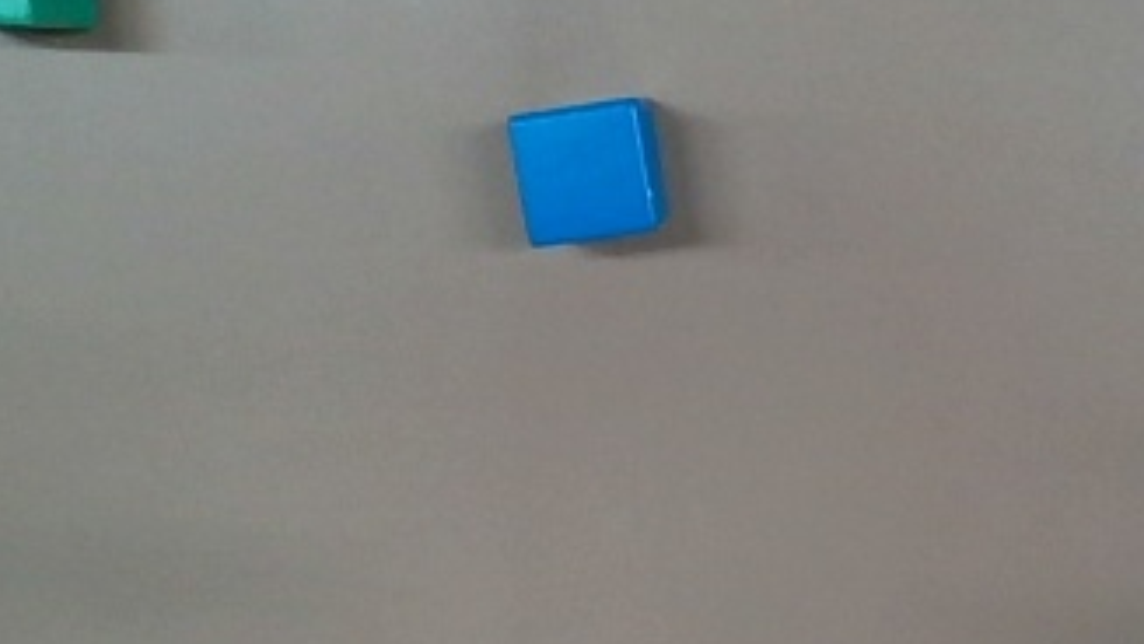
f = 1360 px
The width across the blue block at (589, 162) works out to fifty-four millimetres.
